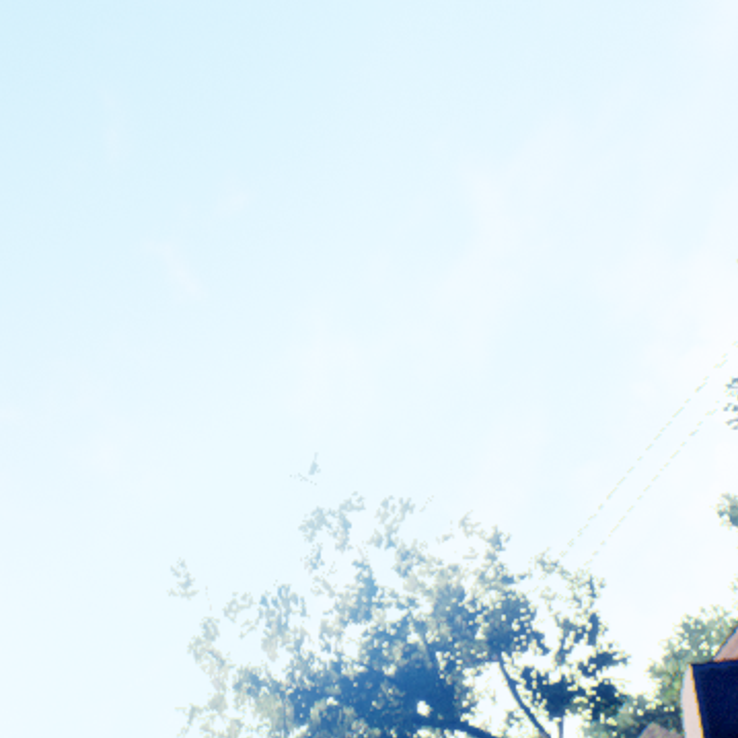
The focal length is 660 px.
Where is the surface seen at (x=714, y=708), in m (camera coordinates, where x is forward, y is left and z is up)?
(29.52, -14.34, -14.54)

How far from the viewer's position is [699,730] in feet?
94.6

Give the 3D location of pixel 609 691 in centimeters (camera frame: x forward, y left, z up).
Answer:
(2332, -799, -1114)

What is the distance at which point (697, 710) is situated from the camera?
29.2 metres

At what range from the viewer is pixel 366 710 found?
2038 centimetres

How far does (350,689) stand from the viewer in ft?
73.2

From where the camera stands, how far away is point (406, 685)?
23.8 meters

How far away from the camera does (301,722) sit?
881 inches

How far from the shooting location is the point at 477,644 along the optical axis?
90.0ft

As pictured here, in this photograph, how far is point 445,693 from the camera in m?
20.7

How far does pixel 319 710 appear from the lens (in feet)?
75.6
